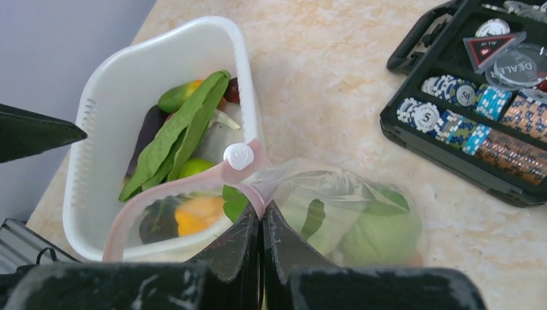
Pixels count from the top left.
> Pixel [35, 67] vs pixel [509, 147]: how much deeper into the scene is the first? No need to be exact. Don't use digits.
thirty centimetres
> How far is pixel [546, 233] from where the picture was taken? No need to be exact. Don't use digits.
thirty-six centimetres
> Give the depth of pixel [159, 306] relative to the camera. No need to be exact. Don't use digits.
three centimetres
> If I drew a straight line from pixel [270, 134] to pixel [509, 147], how long would it be? No need to be exact. Don't use digits.
thirty-three centimetres
> From the camera, how far is pixel [270, 134]? No need to be exact. Don't use digits.
fifty-three centimetres
> If I drew a straight line from pixel [35, 67] to pixel [336, 81], how long would it be? No need to be exact. Don't use digits.
sixty-two centimetres
